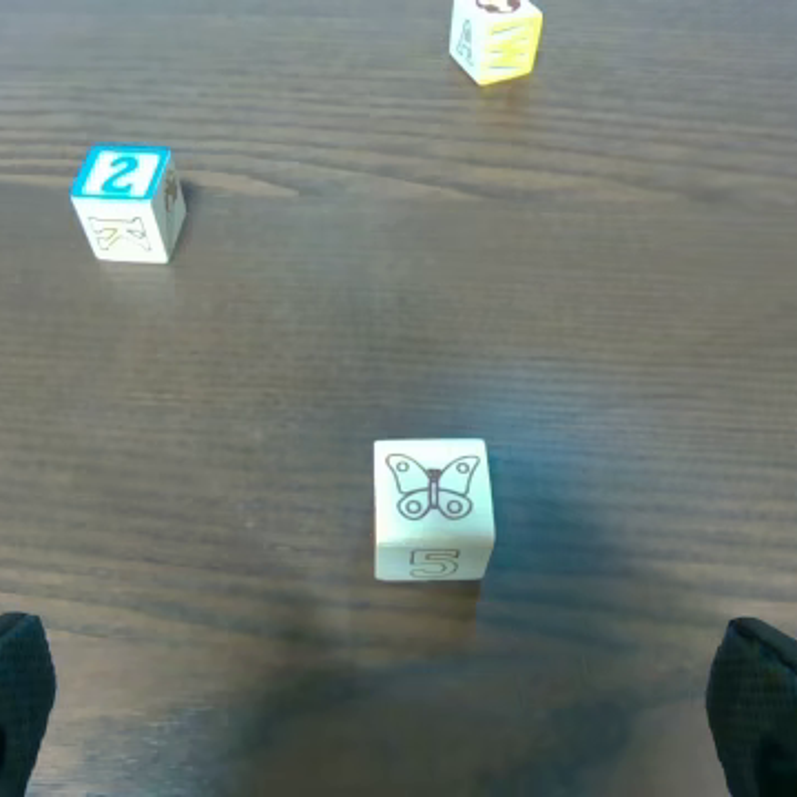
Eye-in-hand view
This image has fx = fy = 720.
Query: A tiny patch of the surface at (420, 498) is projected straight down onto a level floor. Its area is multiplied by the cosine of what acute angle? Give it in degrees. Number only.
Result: 3
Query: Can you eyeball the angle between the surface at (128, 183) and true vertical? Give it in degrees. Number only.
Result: 88
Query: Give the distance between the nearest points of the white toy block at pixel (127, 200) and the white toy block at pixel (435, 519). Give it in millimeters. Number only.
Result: 124
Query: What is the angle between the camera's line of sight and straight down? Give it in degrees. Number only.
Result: 34
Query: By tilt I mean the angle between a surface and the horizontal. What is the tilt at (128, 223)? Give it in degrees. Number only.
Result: 88
